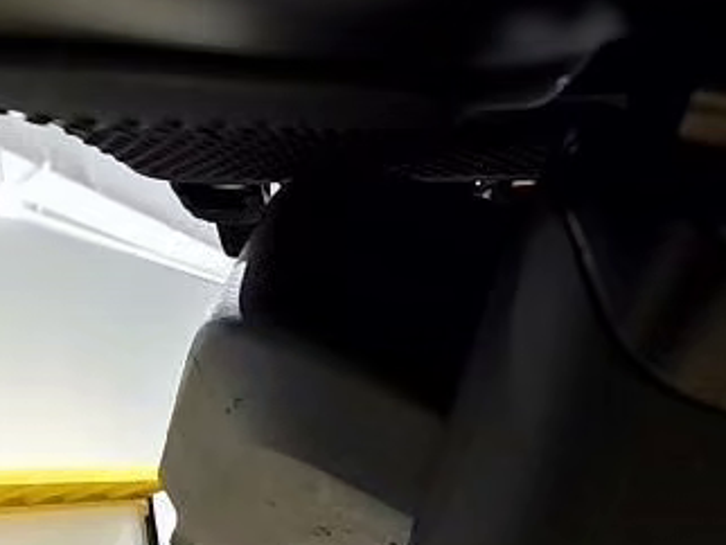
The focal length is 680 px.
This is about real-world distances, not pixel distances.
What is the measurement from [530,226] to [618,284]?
0.045 feet

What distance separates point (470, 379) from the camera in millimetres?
86

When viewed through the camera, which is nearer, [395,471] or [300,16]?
[300,16]

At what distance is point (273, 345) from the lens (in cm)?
10.5

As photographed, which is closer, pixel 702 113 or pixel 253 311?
pixel 702 113

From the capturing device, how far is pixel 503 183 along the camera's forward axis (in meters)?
0.10

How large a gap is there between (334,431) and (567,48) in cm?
6.4

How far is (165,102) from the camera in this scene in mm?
66

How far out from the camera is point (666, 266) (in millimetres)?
61

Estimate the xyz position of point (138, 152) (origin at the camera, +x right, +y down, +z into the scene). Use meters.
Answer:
(-0.027, -0.014, 0.083)

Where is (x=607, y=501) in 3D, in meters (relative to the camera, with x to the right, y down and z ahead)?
(0.025, 0.024, 0.069)

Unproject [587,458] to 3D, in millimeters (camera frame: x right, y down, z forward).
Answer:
(23, 19, 69)

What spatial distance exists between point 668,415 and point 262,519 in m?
0.08

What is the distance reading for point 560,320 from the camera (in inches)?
2.73

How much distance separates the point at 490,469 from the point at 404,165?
0.04 m

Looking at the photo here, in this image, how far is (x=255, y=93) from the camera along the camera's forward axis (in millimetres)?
64

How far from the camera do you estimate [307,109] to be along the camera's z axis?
6.6cm

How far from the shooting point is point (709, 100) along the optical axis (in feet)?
0.20

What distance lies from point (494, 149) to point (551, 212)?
1.6 cm
